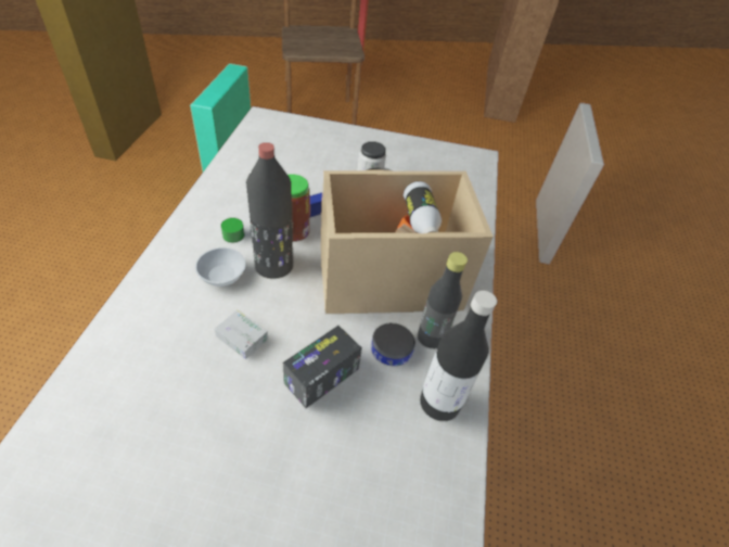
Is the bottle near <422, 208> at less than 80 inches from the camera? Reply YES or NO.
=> YES.
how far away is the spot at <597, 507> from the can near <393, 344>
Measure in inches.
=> ~43.4 inches.
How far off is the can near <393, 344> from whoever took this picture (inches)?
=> ~36.6 inches.
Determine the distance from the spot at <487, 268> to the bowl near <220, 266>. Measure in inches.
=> ~24.2 inches.
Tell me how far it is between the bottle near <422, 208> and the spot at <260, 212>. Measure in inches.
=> ~12.3 inches.
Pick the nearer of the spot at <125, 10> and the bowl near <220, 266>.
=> The bowl near <220, 266>.
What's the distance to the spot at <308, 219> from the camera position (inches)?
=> ~44.1 inches.
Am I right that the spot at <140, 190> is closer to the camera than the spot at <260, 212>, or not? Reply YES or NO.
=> NO.
